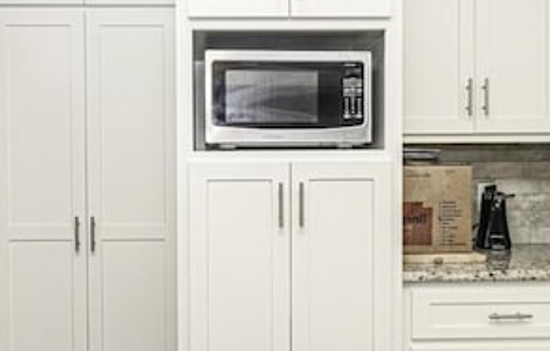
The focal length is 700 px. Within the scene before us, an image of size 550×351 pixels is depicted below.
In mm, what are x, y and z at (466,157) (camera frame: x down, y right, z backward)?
(-74, 816, -3072)

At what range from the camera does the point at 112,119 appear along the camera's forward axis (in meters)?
2.86

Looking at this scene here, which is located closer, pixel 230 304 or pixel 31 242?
pixel 230 304

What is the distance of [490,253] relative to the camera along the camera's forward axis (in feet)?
9.15

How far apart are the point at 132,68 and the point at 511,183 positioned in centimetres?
168

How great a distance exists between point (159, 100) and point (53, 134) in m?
0.45

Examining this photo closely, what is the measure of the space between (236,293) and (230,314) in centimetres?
7

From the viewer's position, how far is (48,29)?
2.84 metres

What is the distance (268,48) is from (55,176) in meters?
1.01

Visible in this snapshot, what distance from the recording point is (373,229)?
226 centimetres

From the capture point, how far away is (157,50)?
2.88m

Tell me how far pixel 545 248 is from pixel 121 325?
1782 mm

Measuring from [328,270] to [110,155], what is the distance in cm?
112

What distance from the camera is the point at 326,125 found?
2.30 metres

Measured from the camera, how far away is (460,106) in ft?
9.06

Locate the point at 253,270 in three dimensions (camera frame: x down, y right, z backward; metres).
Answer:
(0.30, -0.07, -2.22)

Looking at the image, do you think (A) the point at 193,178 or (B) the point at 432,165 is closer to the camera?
(A) the point at 193,178

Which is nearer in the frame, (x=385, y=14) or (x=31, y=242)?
(x=385, y=14)

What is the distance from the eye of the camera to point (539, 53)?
2.78m

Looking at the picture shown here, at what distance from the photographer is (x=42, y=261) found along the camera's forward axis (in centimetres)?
283

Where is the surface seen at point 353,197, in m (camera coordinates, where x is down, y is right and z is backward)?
(0.07, 0.25, -2.25)
